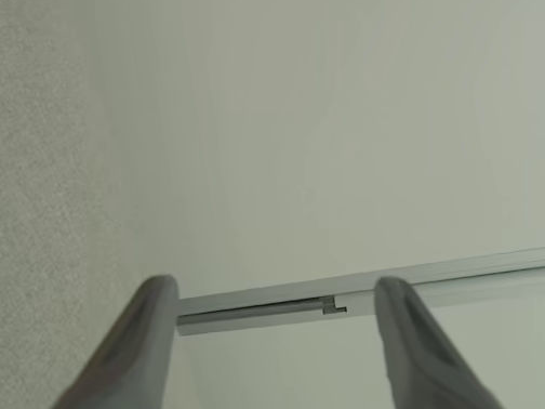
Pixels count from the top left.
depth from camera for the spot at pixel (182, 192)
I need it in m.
0.720 m
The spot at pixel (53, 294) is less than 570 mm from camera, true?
yes
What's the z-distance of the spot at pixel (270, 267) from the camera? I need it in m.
0.745 m
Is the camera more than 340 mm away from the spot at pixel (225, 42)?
yes
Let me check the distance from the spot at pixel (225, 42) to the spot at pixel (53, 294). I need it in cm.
46.1 cm
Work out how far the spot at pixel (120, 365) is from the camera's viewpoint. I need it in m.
0.081 m
